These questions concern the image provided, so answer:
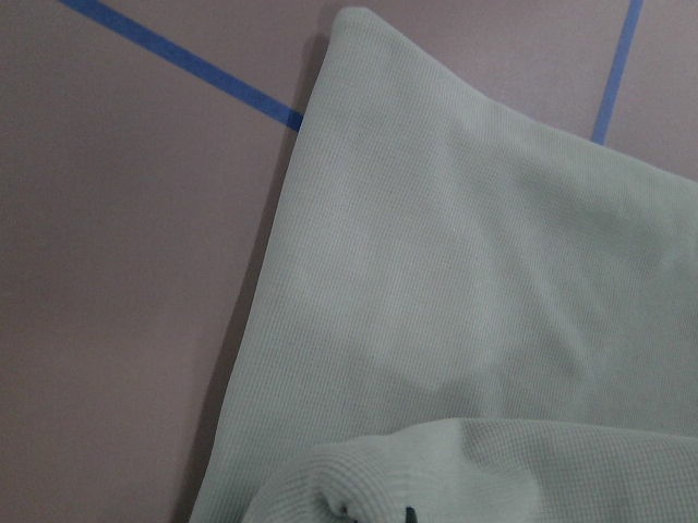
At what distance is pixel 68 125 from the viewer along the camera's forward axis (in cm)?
23.3

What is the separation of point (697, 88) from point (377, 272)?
29.2 cm

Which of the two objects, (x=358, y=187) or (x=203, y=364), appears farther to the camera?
(x=358, y=187)

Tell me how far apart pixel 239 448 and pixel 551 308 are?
0.621 ft

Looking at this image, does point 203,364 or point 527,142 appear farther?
point 527,142

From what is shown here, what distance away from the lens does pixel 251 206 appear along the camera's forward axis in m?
0.252

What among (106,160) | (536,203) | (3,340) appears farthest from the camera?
(536,203)

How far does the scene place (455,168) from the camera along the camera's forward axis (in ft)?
0.946

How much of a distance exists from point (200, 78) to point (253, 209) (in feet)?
0.233

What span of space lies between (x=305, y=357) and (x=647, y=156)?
0.876 ft

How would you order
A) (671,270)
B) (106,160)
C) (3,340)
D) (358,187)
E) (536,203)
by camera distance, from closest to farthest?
(3,340) < (106,160) < (358,187) < (536,203) < (671,270)

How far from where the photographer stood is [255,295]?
0.247 metres

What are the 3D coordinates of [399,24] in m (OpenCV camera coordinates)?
(0.029, -0.139, 0.294)

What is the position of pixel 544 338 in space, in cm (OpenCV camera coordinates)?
(11.3, 4.3, 29.3)

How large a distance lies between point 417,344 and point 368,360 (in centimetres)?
2.9

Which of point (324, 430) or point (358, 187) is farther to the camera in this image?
point (358, 187)

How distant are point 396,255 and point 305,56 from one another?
118mm

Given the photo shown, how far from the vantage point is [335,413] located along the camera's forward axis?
0.248 m

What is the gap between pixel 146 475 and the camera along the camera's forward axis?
0.222 m

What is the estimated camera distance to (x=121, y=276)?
230mm

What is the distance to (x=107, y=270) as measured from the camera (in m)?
0.228

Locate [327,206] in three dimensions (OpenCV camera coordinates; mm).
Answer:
(-11, -30, 261)

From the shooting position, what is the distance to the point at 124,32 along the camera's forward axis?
247 mm
